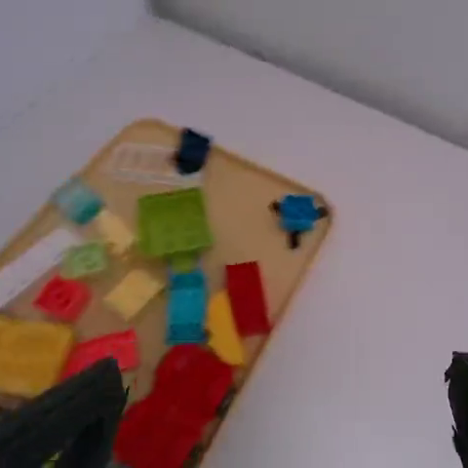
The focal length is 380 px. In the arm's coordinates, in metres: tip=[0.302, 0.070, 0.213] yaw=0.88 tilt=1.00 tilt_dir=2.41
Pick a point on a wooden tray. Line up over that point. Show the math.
Wooden tray: pixel (307, 251)
Going straight down, the gripper lands at: (267, 439)
Gap right in the image ≈ 0.037 m
Gap up in the image ≈ 0.169 m
Image right, in the arm's axes = (cos(yaw), sin(yaw)) = (cos(0.88), sin(0.88)) = (0.637, 0.771)
Image up, in the arm's axes = (-sin(yaw), cos(yaw)) = (-0.771, 0.637)
Move = gap right × image right + gap up × image up = 0.037 × (0.637, 0.771) + 0.169 × (-0.771, 0.637) = (-0.107, 0.136) m
Goal = tip + move = (0.302, 0.070) + (-0.107, 0.136) = (0.195, 0.206) m
Length of the move = √((-0.107)² + 0.136²) = 0.173 m
Lined up before the move (within 0.02 m)? 0.173 ≥ 0.02, so no
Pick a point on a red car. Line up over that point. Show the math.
Red car: pixel (175, 406)
Going straight down, the gripper lands at: (267, 439)
Gap right in the image ≈ -0.071 m
Gap up in the image ≈ 0.019 m
Image right, in the arm's axes = (cos(yaw), sin(yaw)) = (cos(0.88), sin(0.88)) = (0.637, 0.771)
Image up, in the arm's axes = (-sin(yaw), cos(yaw)) = (-0.771, 0.637)
Move = gap right × image right + gap up × image up = -0.071 × (0.637, 0.771) + 0.019 × (-0.771, 0.637) = (-0.060, -0.043) m
Goal = tip + move = (0.302, 0.070) + (-0.060, -0.043) = (0.242, 0.027) m
Length of the move = √((-0.060)² + (-0.043)²) = 0.074 m
Lined up before the move (within 0.02 m)? 0.074 ≥ 0.02, so no
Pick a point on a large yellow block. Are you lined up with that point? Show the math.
Large yellow block: pixel (14, 351)
Going straight down, the gripper lands at: (267, 439)
Gap right in the image ≈ -0.207 m
Gap up in the image ≈ 0.060 m
Image right, in the arm's axes = (cos(yaw), sin(yaw)) = (cos(0.88), sin(0.88)) = (0.637, 0.771)
Image up, in the arm's axes = (-sin(yaw), cos(yaw)) = (-0.771, 0.637)
Move = gap right × image right + gap up × image up = -0.207 × (0.637, 0.771) + 0.060 × (-0.771, 0.637) = (-0.178, -0.121) m
Goal = tip + move = (0.302, 0.070) + (-0.178, -0.121) = (0.124, -0.051) m
Length of the move = √((-0.178)² + (-0.121)²) = 0.215 m
Lined up (within 0.02 m)? 0.215 ≥ 0.02, so no
